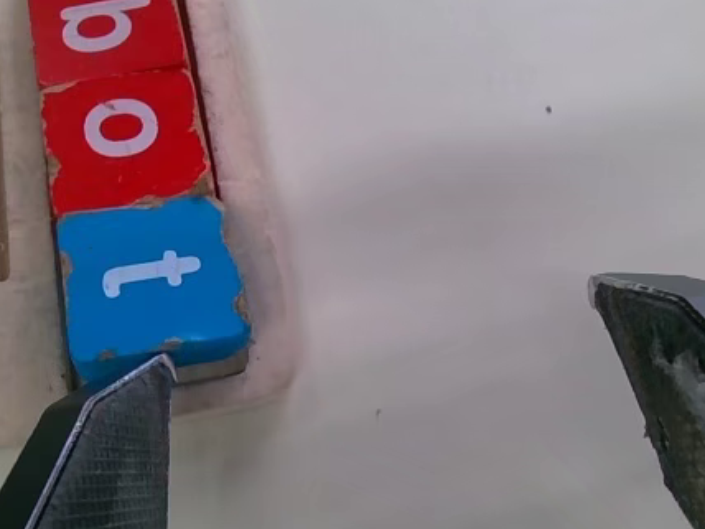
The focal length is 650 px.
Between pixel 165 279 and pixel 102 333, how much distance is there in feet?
0.047

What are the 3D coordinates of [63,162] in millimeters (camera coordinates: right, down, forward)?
(-54, -19, 121)

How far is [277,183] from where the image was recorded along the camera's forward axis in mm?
137

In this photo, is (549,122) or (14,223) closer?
(14,223)

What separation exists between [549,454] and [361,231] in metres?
0.057

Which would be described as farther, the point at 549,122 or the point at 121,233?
the point at 549,122

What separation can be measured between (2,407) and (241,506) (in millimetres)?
43

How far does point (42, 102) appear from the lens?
0.413 ft

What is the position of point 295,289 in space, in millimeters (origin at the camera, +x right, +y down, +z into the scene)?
(-11, 5, 128)

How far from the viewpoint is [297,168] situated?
139 millimetres

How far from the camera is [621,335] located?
9.7 centimetres

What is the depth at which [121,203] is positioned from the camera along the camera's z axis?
119 millimetres

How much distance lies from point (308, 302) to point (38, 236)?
0.169 feet

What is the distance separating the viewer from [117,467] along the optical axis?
0.075 meters

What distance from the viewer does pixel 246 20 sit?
0.152 metres

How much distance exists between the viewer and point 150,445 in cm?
8.6

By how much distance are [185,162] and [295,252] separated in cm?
2.8

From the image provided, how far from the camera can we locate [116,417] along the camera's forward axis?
0.078 m

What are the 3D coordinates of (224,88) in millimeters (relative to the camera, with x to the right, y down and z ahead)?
(-27, -37, 139)
